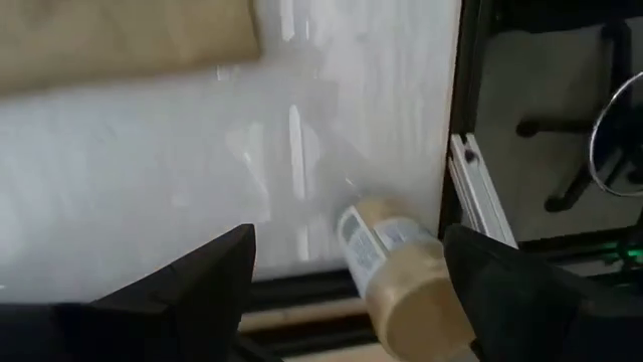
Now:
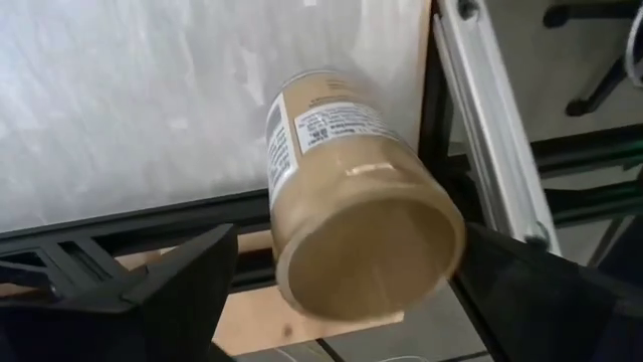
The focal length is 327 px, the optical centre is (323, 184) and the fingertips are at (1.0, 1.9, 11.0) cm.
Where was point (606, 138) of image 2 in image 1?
[583, 238]
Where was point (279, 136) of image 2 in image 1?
[362, 237]
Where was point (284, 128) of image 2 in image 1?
[366, 232]
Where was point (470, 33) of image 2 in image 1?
[474, 172]
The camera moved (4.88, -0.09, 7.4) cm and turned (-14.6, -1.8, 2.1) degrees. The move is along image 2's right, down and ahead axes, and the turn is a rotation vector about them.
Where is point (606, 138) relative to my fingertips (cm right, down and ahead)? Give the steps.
In image 1: (583, 238)
Lens distortion: small
Without the rotation = (583, 238) rotated by (14.6, 1.8, -2.1) degrees = (599, 144)
Parallax in x = 599 - 606 = -7 px, too small to triangulate
Depth by eye ≈ 23.4 cm
Right of the camera ≈ 20.6 cm
Down from the camera ≈ -3.3 cm
From the fingertips = (right, down, depth) - fingertips = (20.6, -3.3, 23.4) - (1.0, 1.9, 11.0) = (19.6, -5.2, 12.4) cm
Would the fingertips close on that exact spot? no
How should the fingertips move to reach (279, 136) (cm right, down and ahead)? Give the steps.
In image 1: (362, 237)
Lens distortion: small
Without the rotation = (362, 237) rotated by (14.6, 1.8, -2.1) degrees = (373, 152)
Parallax in x = 373 - 279 = 94 px
Pixels from centre = 373 - 323 = 50 px
Depth = (focal length · move right - pixels from centre · move ahead) / parallax = (327 · 4.88 - 50 · 7.4) / 94 = (1595.76 - 370) / 94 = 1225.76 / 94 = 13.0 cm
Right of the camera = (x - centre x) · depth / focal length = (279 - 323) · 13.0 / 327 = -1.7 cm
Down from the camera = (y - centre y) · depth / focal length = (136 - 184) · 13.0 / 327 = -1.9 cm
From the fingertips = (right, down, depth) - fingertips = (-1.7, -1.9, 13.0) - (1.0, 1.9, 11.0) = (-2.7, -3.8, 2.0) cm
Would the fingertips close on that exact spot? no
